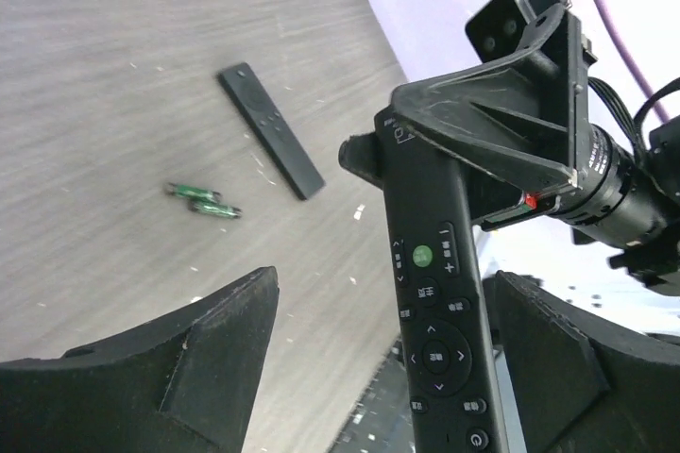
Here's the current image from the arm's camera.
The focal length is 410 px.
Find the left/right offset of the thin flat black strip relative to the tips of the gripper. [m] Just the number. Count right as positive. -0.120
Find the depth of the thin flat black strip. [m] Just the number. 0.418
